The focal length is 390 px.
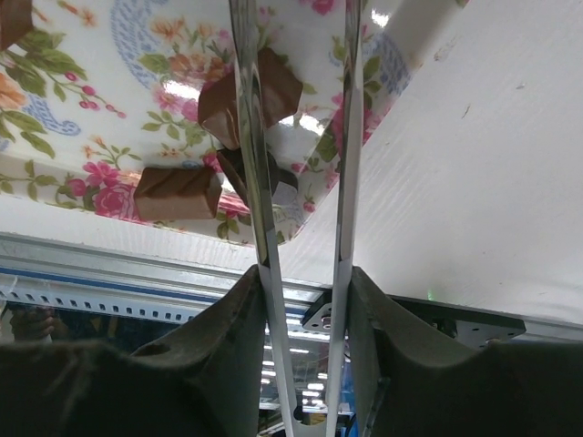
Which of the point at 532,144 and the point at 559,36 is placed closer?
the point at 559,36

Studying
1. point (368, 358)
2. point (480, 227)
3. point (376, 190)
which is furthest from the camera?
point (480, 227)

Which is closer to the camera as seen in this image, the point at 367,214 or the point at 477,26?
the point at 477,26

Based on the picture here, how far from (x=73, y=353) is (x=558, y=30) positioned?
15.9 cm

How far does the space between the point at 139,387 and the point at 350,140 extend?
97 millimetres

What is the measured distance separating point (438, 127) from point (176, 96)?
0.11 meters

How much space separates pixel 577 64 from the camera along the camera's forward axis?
13.4cm

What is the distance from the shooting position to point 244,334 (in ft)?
0.27

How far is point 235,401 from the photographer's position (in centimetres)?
6.8

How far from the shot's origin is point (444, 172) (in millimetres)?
184

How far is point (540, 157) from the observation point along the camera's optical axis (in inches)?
6.78

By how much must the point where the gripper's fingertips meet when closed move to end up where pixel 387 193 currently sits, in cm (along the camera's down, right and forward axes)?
(-3.2, 4.3, 5.0)

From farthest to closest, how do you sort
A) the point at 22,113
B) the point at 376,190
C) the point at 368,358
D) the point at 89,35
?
the point at 376,190, the point at 22,113, the point at 89,35, the point at 368,358

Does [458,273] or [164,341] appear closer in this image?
[164,341]

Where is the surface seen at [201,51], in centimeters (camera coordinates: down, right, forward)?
(-5.7, -3.0, 13.5)

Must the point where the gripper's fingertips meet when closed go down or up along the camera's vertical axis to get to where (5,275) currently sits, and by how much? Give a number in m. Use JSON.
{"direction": "down", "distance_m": 0.023}

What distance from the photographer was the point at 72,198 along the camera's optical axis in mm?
189

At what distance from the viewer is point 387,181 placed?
19.1cm

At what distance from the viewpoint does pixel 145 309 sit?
34.6 cm

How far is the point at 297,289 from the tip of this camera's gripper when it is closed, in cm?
16.0

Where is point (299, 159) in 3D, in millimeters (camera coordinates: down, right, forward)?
(-26, 4, 176)

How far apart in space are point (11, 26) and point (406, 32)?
11.8cm

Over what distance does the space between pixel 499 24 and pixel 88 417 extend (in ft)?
0.49

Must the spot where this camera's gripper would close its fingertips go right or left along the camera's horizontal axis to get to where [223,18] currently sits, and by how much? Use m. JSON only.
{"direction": "left", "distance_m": 0.028}

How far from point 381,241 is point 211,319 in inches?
6.47

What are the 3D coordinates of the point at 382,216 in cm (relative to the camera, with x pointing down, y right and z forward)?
(-0.1, 5.0, 21.5)

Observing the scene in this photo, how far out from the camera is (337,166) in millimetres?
158
